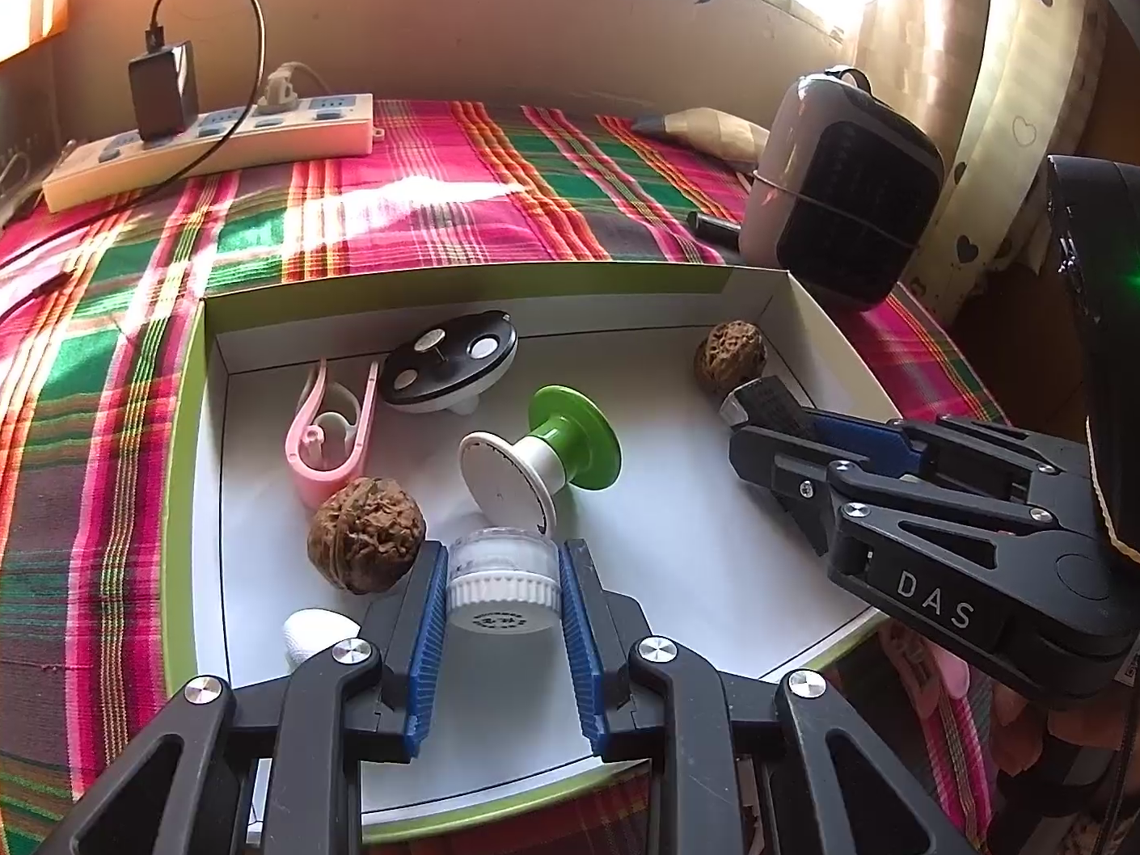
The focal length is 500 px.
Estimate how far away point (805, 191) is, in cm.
20.0
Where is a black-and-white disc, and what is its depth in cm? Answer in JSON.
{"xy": [449, 361], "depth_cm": 14.4}
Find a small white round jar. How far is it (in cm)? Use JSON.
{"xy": [501, 581], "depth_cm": 10.3}
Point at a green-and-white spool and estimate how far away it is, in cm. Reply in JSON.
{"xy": [542, 458], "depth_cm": 12.4}
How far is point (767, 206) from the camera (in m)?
0.222
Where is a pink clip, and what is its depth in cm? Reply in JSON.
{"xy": [331, 430], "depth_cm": 13.3}
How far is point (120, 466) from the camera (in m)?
0.130
